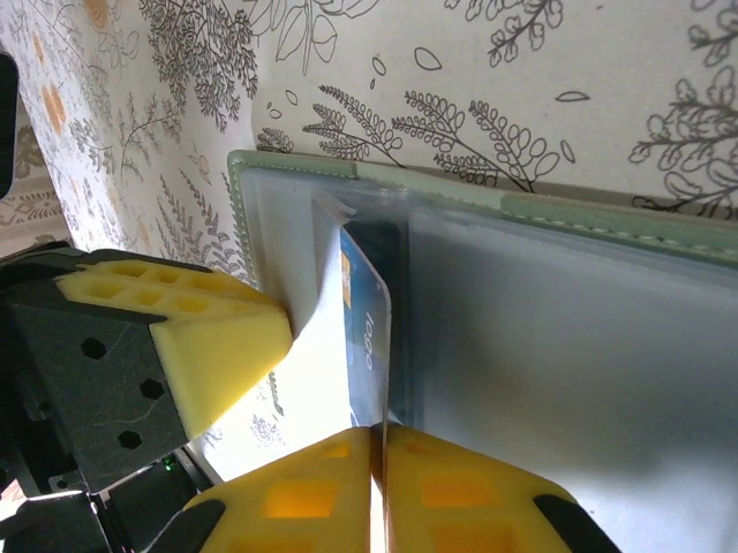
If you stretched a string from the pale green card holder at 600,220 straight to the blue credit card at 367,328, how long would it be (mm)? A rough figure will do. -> 49 mm.
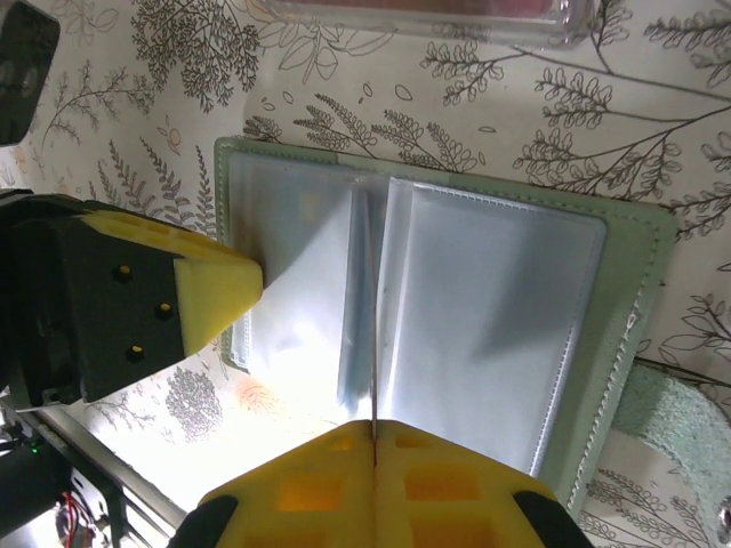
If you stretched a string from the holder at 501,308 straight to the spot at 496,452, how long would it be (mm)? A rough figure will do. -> 49 mm.
